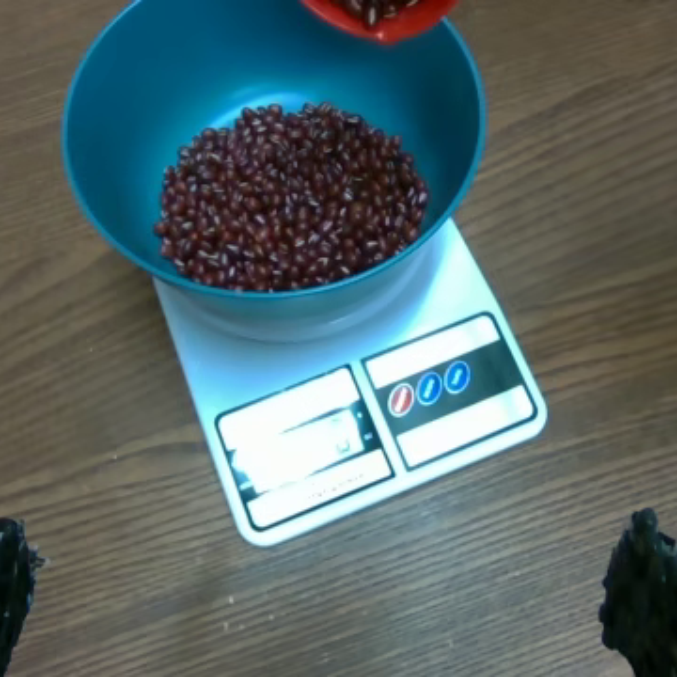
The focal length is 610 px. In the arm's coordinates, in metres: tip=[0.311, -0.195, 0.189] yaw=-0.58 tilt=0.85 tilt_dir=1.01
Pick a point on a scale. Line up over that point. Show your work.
Scale: pixel (358, 407)
Where the gripper would land: (331, 578)
Gap right in the picture ≈ 0.012 m
Gap up in the picture ≈ 0.073 m
Picture right, in the arm's axes = (cos(yaw), sin(yaw)) = (cos(-0.58), sin(-0.58)) = (0.836, -0.548)
Picture up, in the arm's axes = (-sin(yaw), cos(yaw)) = (0.548, 0.836)
Move = gap right × picture right + gap up × picture up = 0.012 × (0.836, -0.548) + 0.073 × (0.548, 0.836) = (0.050, 0.054) m
Goal = tip + move = (0.311, -0.195) + (0.050, 0.054) = (0.361, -0.141) m
Distance to move = √(0.050² + 0.054²) = 0.074 m
Lined up before the move (within 0.02 m)? 0.074 ≥ 0.02, so no
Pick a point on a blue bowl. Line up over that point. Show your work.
Blue bowl: pixel (190, 59)
Where the gripper would land: (331, 578)
Gap right in the picture ≈ -0.069 m
Gap up in the picture ≈ 0.228 m
Picture right, in the arm's axes = (cos(yaw), sin(yaw)) = (cos(-0.58), sin(-0.58)) = (0.836, -0.548)
Picture up, in the arm's axes = (-sin(yaw), cos(yaw)) = (0.548, 0.836)
Move = gap right × picture right + gap up × picture up = -0.069 × (0.836, -0.548) + 0.228 × (0.548, 0.836) = (0.067, 0.228) m
Goal = tip + move = (0.311, -0.195) + (0.067, 0.228) = (0.378, 0.033) m
Distance to move = √(0.067² + 0.228²) = 0.238 m
Lined up before the move (within 0.02 m)? 0.238 ≥ 0.02, so no
